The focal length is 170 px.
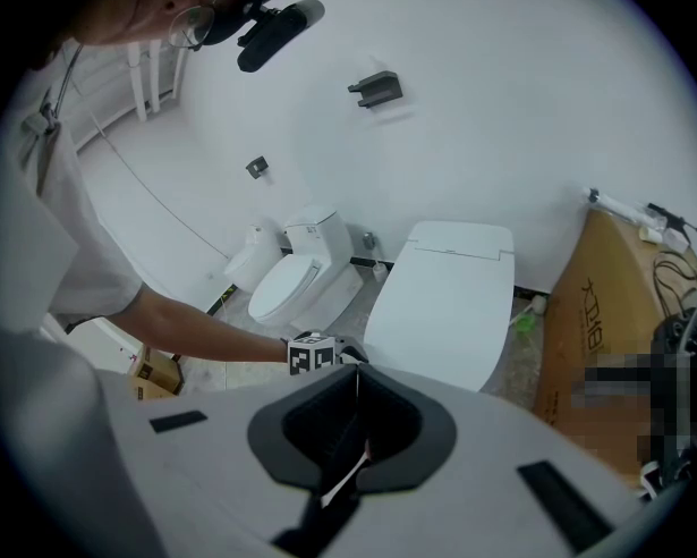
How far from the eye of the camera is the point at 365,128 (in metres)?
0.625

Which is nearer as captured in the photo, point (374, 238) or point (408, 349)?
point (408, 349)

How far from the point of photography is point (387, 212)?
3.020ft

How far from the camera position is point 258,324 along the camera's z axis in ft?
4.979

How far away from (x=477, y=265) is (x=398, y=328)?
327mm

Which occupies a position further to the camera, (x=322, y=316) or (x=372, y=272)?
(x=372, y=272)

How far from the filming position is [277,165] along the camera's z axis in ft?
3.662

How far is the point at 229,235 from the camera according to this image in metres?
2.091

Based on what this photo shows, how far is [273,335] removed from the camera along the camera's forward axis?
52.93 inches

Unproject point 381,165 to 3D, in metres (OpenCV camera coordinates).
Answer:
(0.152, -0.546, 0.724)

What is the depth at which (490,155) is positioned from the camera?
42.8 cm

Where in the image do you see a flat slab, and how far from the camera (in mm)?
(444, 295), 458 mm

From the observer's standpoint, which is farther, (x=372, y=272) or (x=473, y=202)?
(x=372, y=272)

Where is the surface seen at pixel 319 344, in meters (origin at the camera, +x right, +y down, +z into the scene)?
(-0.050, 0.110, 0.277)

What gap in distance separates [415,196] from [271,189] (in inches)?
50.52

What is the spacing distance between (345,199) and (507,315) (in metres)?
1.006

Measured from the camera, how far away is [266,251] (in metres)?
1.667

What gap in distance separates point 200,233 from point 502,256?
9.458 feet
